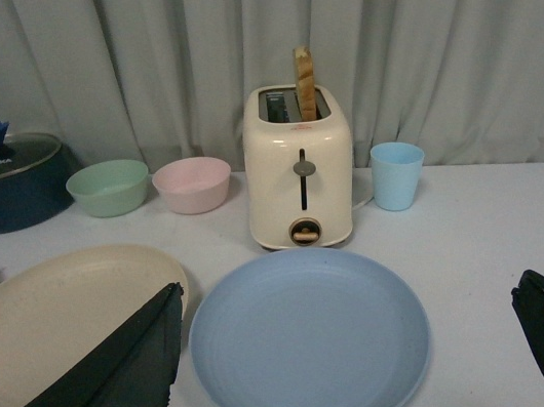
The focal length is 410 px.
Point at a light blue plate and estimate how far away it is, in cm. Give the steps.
Position in the image: (309, 340)
Opposite edges: (190, 341), (429, 341)
Span in pixels = 429 - 190 = 239 px
Actual span ≈ 22.2 cm
Depth = focal length · actual span / span in pixels = 410 · 22.2 / 239 = 38.1 cm
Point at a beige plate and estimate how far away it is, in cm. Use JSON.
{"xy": [64, 323], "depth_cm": 42.6}
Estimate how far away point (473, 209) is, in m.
0.600
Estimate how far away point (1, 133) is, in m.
0.581
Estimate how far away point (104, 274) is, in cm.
48.9
